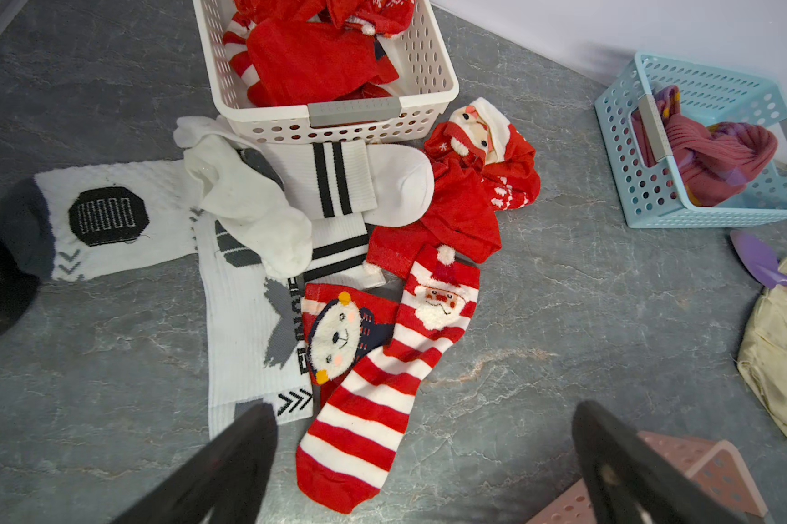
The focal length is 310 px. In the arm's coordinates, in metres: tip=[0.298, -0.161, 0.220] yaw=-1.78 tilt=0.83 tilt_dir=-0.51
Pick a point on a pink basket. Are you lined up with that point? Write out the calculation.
Pink basket: at (709, 462)
Where the gripper would land if lowered straight down: (352, 377)
Offset right in the picture ≈ 0.321 m
Offset up in the picture ≈ -0.071 m
Picture right, in the arm's axes = (cos(yaw), sin(yaw)) = (cos(-1.78), sin(-1.78)) = (-0.208, -0.978)
Picture up, in the arm's axes = (-sin(yaw), cos(yaw)) = (0.978, -0.208)
Move = offset right * picture right + offset up * picture up = 0.321 * (-0.208, -0.978) + (-0.071) * (0.978, -0.208) = (-0.136, -0.299) m
Target = tip + move = (0.298, -0.161) + (-0.136, -0.299) = (0.162, -0.460) m
Distance to move = sqrt((-0.136)^2 + (-0.299)^2) = 0.328 m
Lined up (within 0.02 m)? 0.328 >= 0.02, so no
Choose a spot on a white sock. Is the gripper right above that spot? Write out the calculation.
White sock: at (242, 197)
Where the gripper would land if lowered straight down: (352, 377)
Offset right in the picture ≈ -0.101 m
Offset up in the picture ≈ 0.134 m
Picture right, in the arm's axes = (cos(yaw), sin(yaw)) = (cos(-1.78), sin(-1.78)) = (-0.208, -0.978)
Picture up, in the arm's axes = (-sin(yaw), cos(yaw)) = (0.978, -0.208)
Move = offset right * picture right + offset up * picture up = -0.101 * (-0.208, -0.978) + 0.134 * (0.978, -0.208) = (0.152, 0.071) m
Target = tip + move = (0.298, -0.161) + (0.152, 0.071) = (0.450, -0.090) m
Distance to move = sqrt(0.152^2 + 0.071^2) = 0.168 m
Lined up (within 0.02 m)? 0.168 >= 0.02, so no
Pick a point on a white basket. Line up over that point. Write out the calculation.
White basket: at (293, 128)
Where the gripper would land if lowered straight down: (352, 377)
Offset right in the picture ≈ -0.068 m
Offset up in the picture ≈ 0.197 m
Picture right, in the arm's axes = (cos(yaw), sin(yaw)) = (cos(-1.78), sin(-1.78)) = (-0.208, -0.978)
Picture up, in the arm's axes = (-sin(yaw), cos(yaw)) = (0.978, -0.208)
Move = offset right * picture right + offset up * picture up = -0.068 * (-0.208, -0.978) + 0.197 * (0.978, -0.208) = (0.207, 0.026) m
Target = tip + move = (0.298, -0.161) + (0.207, 0.026) = (0.505, -0.135) m
Distance to move = sqrt(0.207^2 + 0.026^2) = 0.209 m
Already lined up (within 0.02 m)? 0.209 >= 0.02, so no
